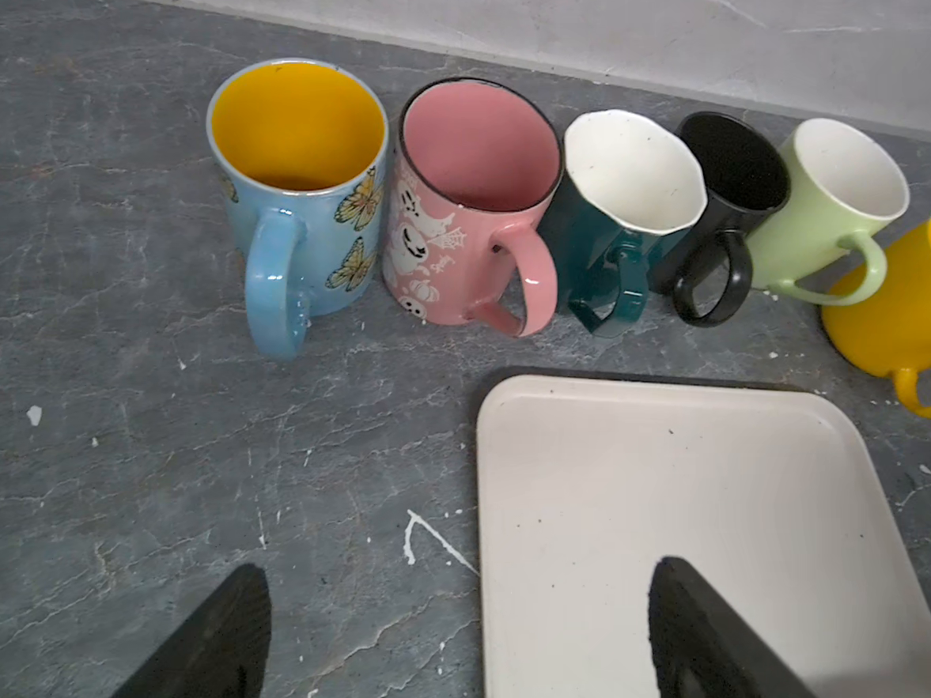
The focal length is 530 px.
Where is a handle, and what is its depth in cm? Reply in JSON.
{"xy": [274, 305], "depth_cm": 23.6}
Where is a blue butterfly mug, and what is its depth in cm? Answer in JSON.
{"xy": [296, 124], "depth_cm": 29.5}
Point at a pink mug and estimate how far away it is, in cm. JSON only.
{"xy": [480, 150], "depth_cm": 31.5}
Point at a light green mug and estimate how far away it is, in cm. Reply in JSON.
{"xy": [844, 209], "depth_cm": 33.3}
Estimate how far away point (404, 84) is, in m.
0.450
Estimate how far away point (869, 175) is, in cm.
37.3
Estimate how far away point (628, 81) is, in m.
0.546
